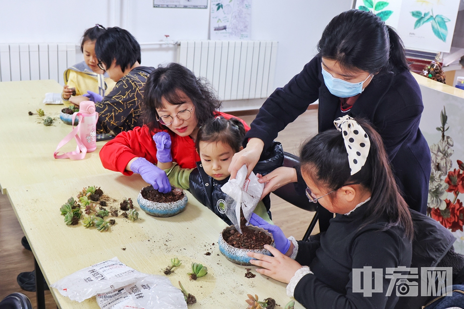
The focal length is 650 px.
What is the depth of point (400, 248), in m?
1.70
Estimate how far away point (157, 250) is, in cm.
190.5
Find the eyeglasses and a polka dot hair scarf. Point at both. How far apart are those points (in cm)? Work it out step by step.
Eyeglasses: pixel (315, 199), depth ≈ 180.5 cm
Polka dot hair scarf: pixel (354, 142), depth ≈ 170.3 cm
Offset in the image plane ≈ 17.9 cm
Depth offset = 180.5 - 170.3 = 10.2 cm
Total distance = √(offset in the image plane² + depth offset²) = √(17.9² + 10.2²) = 20.6 cm
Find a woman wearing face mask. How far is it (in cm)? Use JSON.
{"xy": [353, 92], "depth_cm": 199.3}
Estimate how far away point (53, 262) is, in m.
1.81
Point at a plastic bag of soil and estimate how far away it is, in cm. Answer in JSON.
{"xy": [96, 279], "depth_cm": 169.4}
